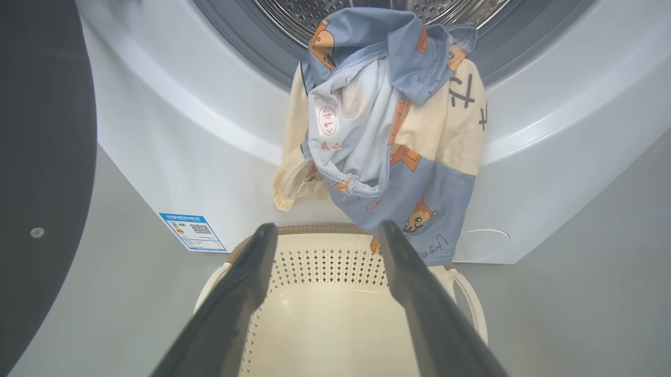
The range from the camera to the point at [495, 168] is 0.28 m.
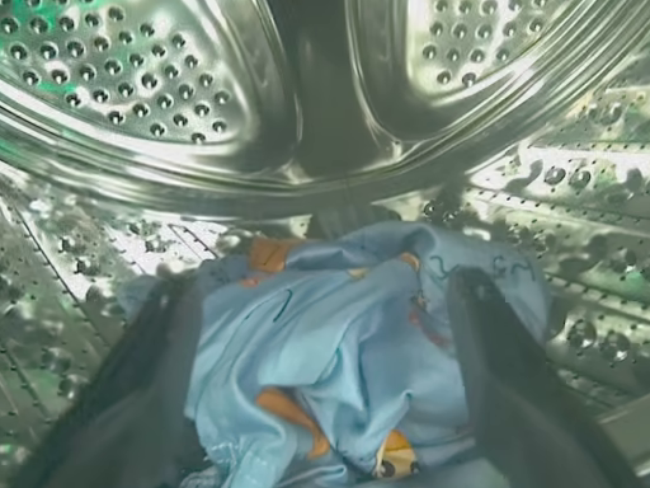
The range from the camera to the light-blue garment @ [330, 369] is 0.20 m.
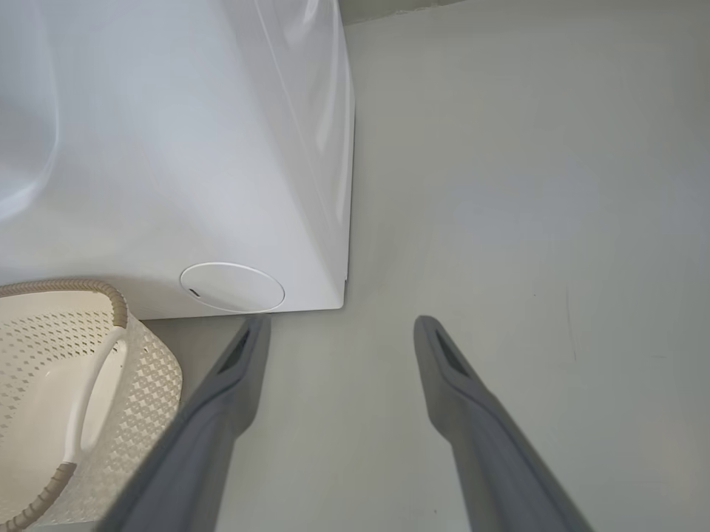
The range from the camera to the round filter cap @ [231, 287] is 0.36 m.
